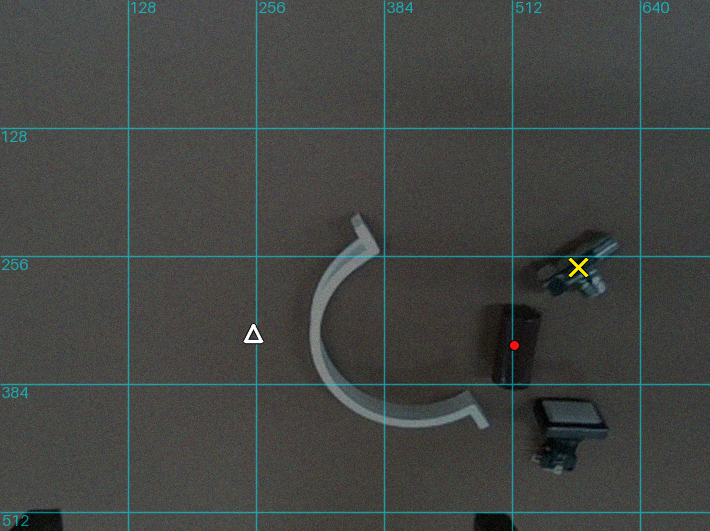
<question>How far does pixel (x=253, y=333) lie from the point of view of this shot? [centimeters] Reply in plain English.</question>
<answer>The distance between the lens and pixel (x=253, y=333) is 53.7 cm.</answer>
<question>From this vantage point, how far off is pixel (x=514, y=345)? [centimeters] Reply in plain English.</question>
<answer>The depth of pixel (x=514, y=345) is 52.7 cm.</answer>
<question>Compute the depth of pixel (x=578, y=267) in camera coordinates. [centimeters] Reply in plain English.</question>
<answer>The depth of pixel (x=578, y=267) is 51.5 cm.</answer>
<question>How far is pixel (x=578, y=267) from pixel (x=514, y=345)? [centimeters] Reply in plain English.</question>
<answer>Measured point to point, pixel (x=578, y=267) and pixel (x=514, y=345) are 7.4 cm apart.</answer>
